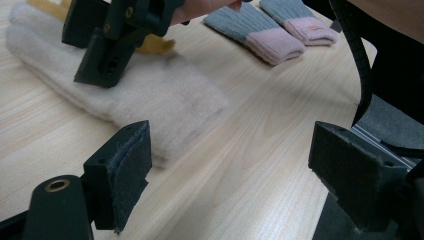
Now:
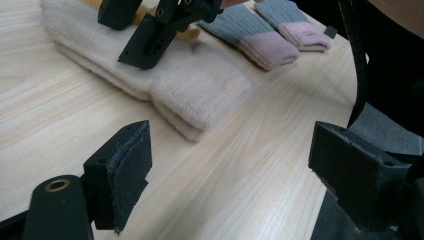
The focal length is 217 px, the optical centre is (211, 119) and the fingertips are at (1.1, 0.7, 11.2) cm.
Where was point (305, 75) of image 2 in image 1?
[311, 69]
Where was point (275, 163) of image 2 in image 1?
[282, 153]
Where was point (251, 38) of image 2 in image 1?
[257, 34]
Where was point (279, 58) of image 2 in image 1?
[285, 53]
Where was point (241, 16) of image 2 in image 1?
[247, 14]
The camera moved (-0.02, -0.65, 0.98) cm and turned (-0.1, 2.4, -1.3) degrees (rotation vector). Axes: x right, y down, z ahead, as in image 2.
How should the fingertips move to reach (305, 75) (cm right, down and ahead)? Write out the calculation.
Same point in image 1: (311, 69)
Lens distortion: small
With the camera's turn undone = (311, 69) rotated by (0.1, -2.4, 1.3) degrees = (301, 72)
Disparity in x = 301 - 305 = -4 px, too small to triangulate
Depth by eye: about 28.4 cm
Right of the camera = (x - centre x) * depth / focal length = (305 - 211) * 28.4 / 217 = 12.3 cm
Down from the camera = (y - centre y) * depth / focal length = (75 - 119) * 28.4 / 217 = -5.8 cm
From the fingertips = (right, down, depth) - fingertips = (12.3, -5.8, 28.4) - (1.1, 0.7, 11.2) = (11.2, -6.5, 17.2) cm
If I closed now, would that point be between the fingertips? no
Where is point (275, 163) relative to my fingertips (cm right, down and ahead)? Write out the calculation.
Same point in image 1: (282, 153)
Lens distortion: small
With the camera's turn undone = (282, 153) rotated by (0.1, -2.4, 1.3) degrees = (271, 154)
Disparity in y = 154 - 163 = -9 px, too small to triangulate
Depth by eye: about 18.3 cm
Right of the camera = (x - centre x) * depth / focal length = (275 - 211) * 18.3 / 217 = 5.4 cm
Down from the camera = (y - centre y) * depth / focal length = (163 - 119) * 18.3 / 217 = 3.7 cm
From the fingertips = (right, down, depth) - fingertips = (5.4, 3.7, 18.3) - (1.1, 0.7, 11.2) = (4.3, 3.0, 7.1) cm
If I closed now, would that point be between the fingertips? no
